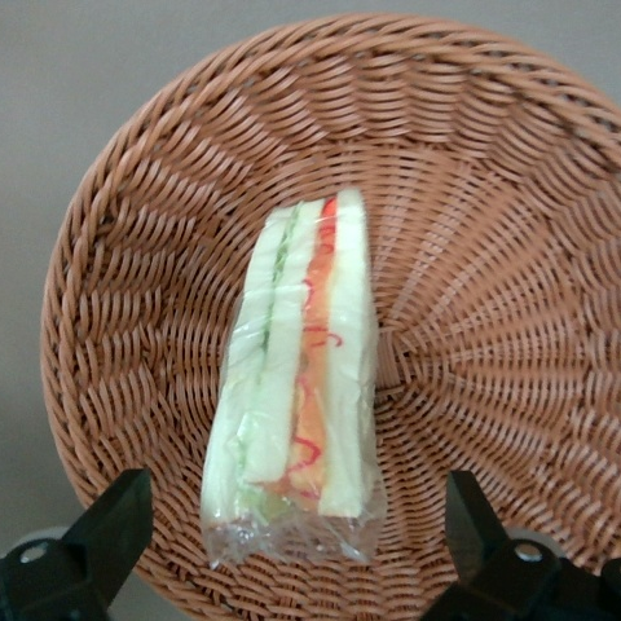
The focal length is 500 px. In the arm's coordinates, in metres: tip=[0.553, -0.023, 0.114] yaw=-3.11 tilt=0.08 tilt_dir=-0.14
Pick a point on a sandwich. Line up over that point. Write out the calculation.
Sandwich: pixel (298, 388)
Spot straight below the gripper: (302, 477)
Offset right in the picture ≈ -0.002 m
Offset up in the picture ≈ 0.029 m
Picture right, in the arm's axes = (cos(yaw), sin(yaw)) = (cos(-3.11), sin(-3.11)) = (-1.000, -0.032)
Picture up, in the arm's axes = (-sin(yaw), cos(yaw)) = (0.032, -1.000)
Move = offset right × picture right + offset up × picture up = -0.002 × (-1.000, -0.032) + 0.029 × (0.032, -1.000) = (0.003, -0.029) m
Goal = tip + move = (0.553, -0.023) + (0.003, -0.029) = (0.556, -0.052) m
Distance to move = √(0.003² + (-0.029)²) = 0.029 m
Lined up to begin with (within 0.02 m)? 0.029 ≥ 0.02, so no
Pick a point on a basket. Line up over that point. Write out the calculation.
Basket: pixel (544, 259)
Spot straight below the gripper: (302, 477)
Offset right in the picture ≈ 0.105 m
Offset up in the picture ≈ 0.067 m
Picture right, in the arm's axes = (cos(yaw), sin(yaw)) = (cos(-3.11), sin(-3.11)) = (-1.000, -0.032)
Picture up, in the arm's axes = (-sin(yaw), cos(yaw)) = (0.032, -1.000)
Move = offset right × picture right + offset up × picture up = 0.105 × (-1.000, -0.032) + 0.067 × (0.032, -1.000) = (-0.103, -0.070) m
Goal = tip + move = (0.553, -0.023) + (-0.103, -0.070) = (0.450, -0.093) m
Distance to move = √((-0.103)² + (-0.070)²) = 0.125 m
Lined up to begin with (within 0.02 m)? 0.125 ≥ 0.02, so no
